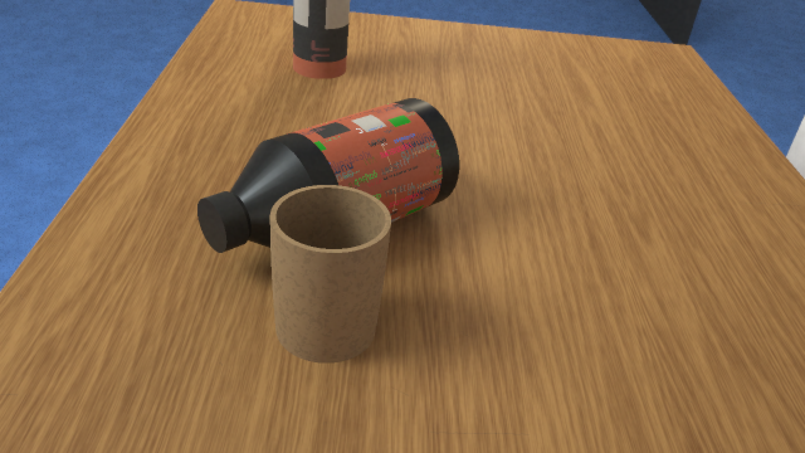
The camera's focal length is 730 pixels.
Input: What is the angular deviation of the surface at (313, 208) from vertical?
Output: Approximately 1 degree.
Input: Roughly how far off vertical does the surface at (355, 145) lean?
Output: Approximately 65 degrees.
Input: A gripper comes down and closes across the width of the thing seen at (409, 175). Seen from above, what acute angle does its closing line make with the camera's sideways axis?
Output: Approximately 45 degrees.
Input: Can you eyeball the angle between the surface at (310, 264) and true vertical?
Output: Approximately 1 degree.
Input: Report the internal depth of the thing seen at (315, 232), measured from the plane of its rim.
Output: Approximately 6.4 cm.
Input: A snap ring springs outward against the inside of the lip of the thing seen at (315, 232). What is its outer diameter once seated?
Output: Approximately 5.0 cm.
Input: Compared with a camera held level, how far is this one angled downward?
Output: Approximately 34 degrees.
